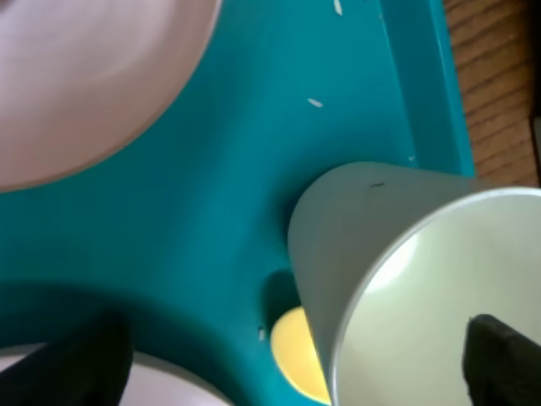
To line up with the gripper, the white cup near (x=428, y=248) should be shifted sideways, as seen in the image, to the left.
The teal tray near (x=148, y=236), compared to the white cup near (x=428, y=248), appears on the left side in the image.
